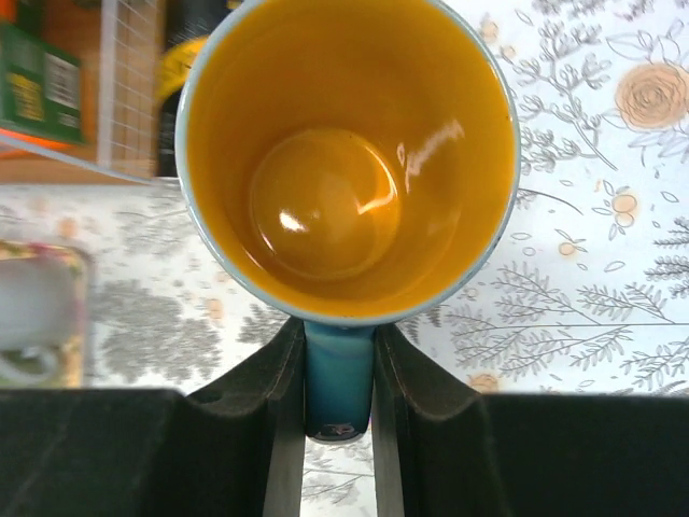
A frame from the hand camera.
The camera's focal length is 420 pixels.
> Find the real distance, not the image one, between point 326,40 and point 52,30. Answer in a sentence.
From point 326,40 to point 52,30 it is 0.373 metres.
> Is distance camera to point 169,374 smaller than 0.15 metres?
nope
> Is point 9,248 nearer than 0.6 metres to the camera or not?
yep
